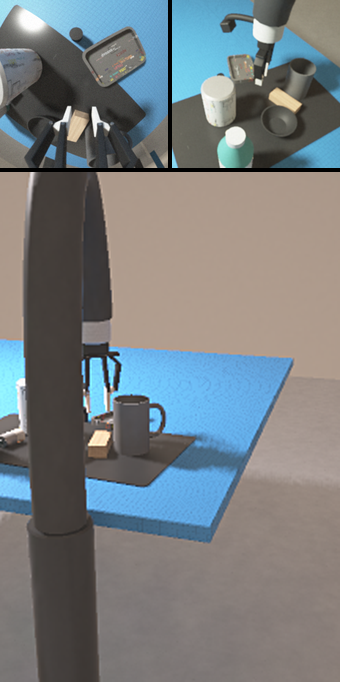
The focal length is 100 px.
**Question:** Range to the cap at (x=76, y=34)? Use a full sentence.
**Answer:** The cap at (x=76, y=34) is at a depth of 13.5 cm.

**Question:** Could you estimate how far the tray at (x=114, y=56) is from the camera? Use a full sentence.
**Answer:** In this image, the depth of the tray at (x=114, y=56) is roughly 17.1 cm.

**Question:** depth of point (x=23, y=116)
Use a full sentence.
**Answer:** As far as I can tell, point (x=23, y=116) is 21.2 cm from the camera.

